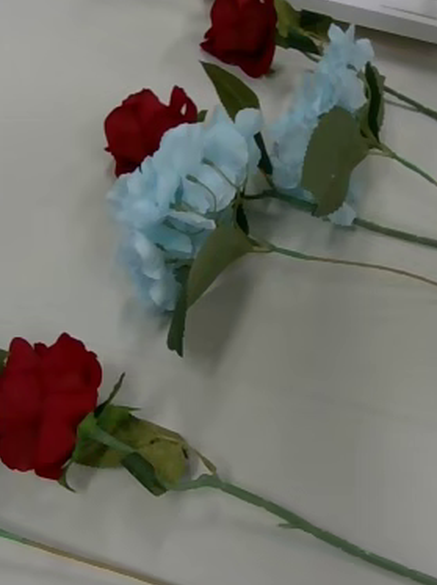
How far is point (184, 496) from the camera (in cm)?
39.0

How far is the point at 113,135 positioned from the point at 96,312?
0.485 feet

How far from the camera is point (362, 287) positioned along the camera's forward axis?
19.67 inches

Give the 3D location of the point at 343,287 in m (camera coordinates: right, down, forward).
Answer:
(0.101, -0.004, 0.497)

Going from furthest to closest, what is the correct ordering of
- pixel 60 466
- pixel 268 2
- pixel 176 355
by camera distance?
1. pixel 268 2
2. pixel 176 355
3. pixel 60 466

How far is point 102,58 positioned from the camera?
625mm

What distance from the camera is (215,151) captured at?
0.445 metres

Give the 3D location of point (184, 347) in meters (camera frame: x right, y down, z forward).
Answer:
(-0.025, 0.040, 0.449)

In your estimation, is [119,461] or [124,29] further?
[124,29]

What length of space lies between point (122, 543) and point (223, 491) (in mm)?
69

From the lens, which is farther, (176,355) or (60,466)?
(176,355)

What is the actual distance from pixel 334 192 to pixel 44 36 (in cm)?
36.0

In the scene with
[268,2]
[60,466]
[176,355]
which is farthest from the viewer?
[268,2]

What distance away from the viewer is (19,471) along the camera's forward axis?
35.3cm

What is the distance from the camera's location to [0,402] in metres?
0.348

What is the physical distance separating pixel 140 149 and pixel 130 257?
0.118 meters

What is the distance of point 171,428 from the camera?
415mm

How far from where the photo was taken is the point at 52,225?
498mm

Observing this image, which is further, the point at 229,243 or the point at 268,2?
the point at 268,2

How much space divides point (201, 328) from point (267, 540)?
0.156m

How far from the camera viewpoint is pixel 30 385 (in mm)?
350

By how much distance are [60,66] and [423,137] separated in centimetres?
37.2

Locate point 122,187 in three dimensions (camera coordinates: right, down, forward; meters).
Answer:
(-0.068, -0.074, 0.435)
